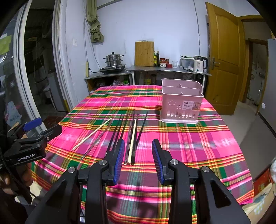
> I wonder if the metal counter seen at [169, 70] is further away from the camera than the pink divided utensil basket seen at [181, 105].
Yes.
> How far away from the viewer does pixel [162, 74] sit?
161.4 cm.
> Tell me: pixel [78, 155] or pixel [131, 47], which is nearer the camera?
Pixel [78, 155].
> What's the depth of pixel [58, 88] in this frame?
149.8 cm.
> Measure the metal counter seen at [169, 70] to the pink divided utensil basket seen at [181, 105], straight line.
110.5 cm.
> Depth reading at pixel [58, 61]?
97.6 cm.
